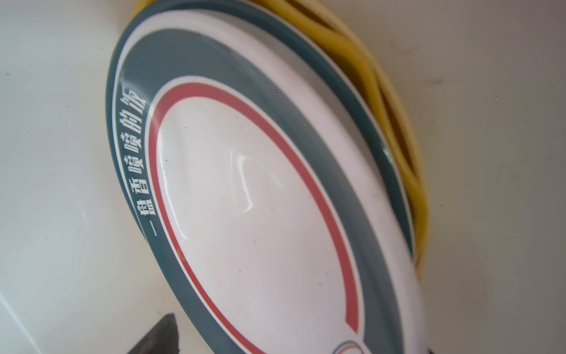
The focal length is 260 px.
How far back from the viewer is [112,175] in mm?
183

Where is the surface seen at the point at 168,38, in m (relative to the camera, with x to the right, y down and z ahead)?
(-0.043, -0.049, 0.097)

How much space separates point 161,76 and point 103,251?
5.55 inches

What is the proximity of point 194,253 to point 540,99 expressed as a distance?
17.3 centimetres

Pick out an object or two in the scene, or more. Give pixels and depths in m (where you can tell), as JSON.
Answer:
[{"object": "yellow scalloped plate", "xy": [419, 212]}, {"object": "lettered-rim plate", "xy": [254, 216], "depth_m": 0.122}]

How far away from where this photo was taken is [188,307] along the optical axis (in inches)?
7.05

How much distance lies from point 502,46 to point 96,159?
22.0 centimetres

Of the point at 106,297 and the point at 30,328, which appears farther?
the point at 106,297

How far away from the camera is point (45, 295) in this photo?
0.165 meters

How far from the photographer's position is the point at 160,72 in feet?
0.380

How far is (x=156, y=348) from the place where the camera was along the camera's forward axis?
0.080 metres

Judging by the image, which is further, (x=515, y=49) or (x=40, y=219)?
(x=40, y=219)

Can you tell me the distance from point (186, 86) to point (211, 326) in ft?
0.464

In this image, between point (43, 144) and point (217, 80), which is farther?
point (43, 144)

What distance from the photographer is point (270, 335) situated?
131 mm

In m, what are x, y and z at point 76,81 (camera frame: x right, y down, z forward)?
(-0.123, -0.053, 0.150)

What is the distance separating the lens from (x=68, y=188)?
16.5 cm

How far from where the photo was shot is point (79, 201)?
0.562 feet
